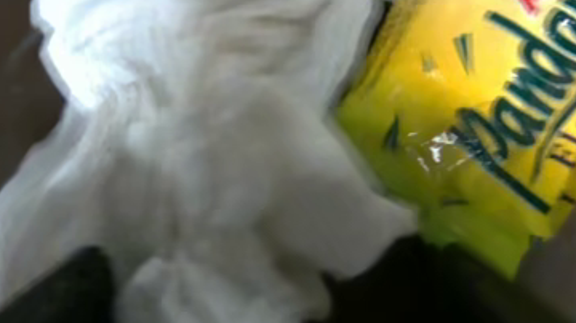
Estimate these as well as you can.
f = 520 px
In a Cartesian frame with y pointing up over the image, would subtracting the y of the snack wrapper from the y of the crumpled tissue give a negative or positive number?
Negative.

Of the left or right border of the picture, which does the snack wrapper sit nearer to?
Right.

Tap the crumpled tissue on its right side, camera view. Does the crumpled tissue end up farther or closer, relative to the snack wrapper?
Farther.

